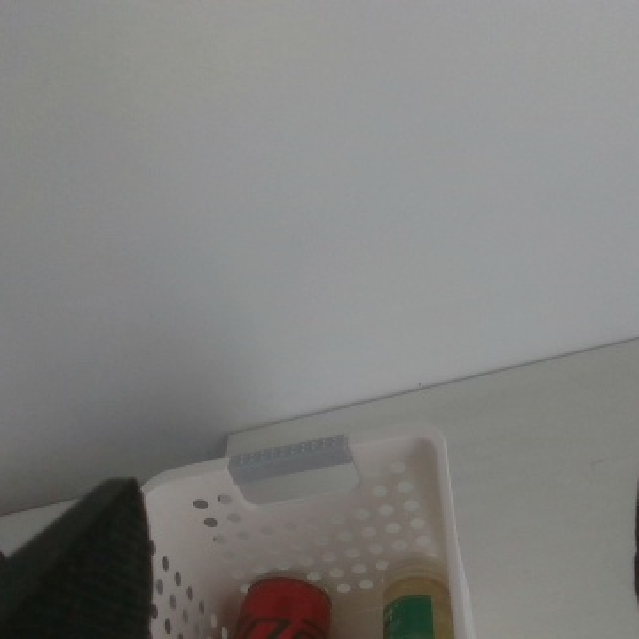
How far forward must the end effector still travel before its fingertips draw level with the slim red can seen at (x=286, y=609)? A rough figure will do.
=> 11 inches along the approach axis.
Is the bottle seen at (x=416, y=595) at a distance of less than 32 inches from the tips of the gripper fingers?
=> yes
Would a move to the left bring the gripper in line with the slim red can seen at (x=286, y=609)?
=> yes
